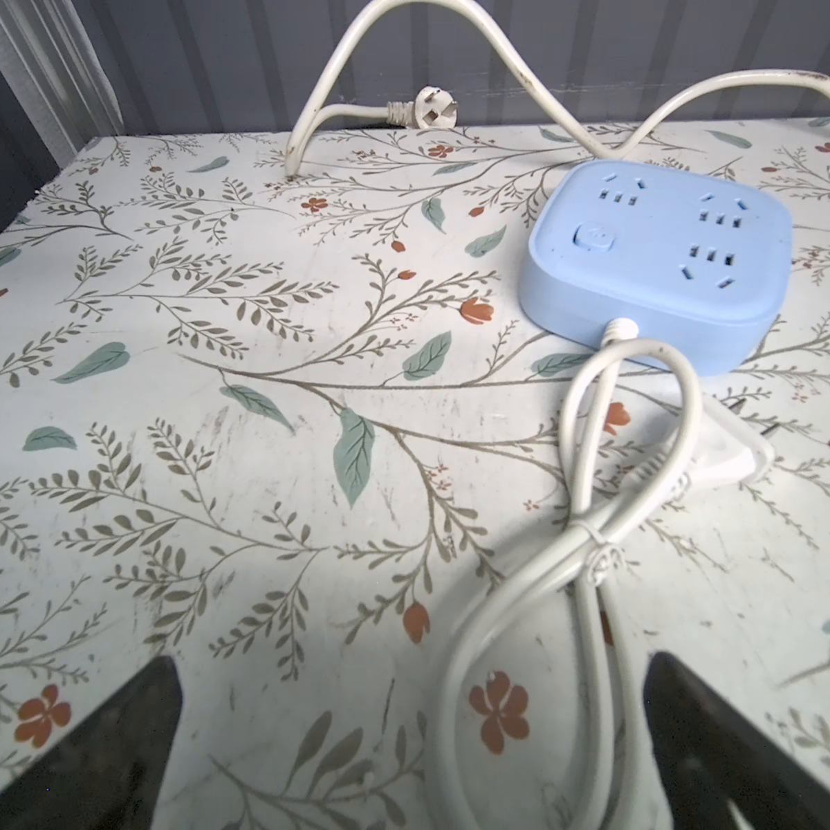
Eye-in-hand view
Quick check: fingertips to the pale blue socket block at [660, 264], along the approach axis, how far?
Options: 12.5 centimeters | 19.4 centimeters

12.5 centimeters

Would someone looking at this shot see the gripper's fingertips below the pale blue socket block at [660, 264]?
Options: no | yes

yes

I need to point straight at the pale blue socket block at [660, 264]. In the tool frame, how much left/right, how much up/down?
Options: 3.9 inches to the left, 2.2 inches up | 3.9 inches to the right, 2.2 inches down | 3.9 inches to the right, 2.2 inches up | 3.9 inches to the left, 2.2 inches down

3.9 inches to the right, 2.2 inches up

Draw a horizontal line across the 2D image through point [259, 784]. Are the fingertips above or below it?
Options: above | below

above

